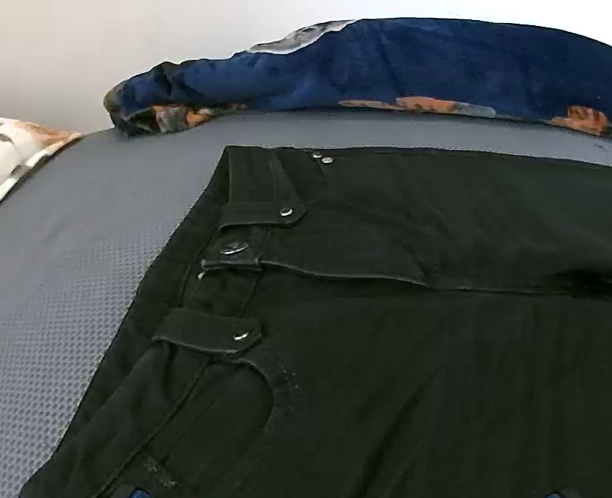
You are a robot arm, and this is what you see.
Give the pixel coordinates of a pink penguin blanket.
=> No pink penguin blanket in view, so I can't say.
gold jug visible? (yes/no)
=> no
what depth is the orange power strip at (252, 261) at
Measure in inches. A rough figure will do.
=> I can't find the orange power strip in this picture.
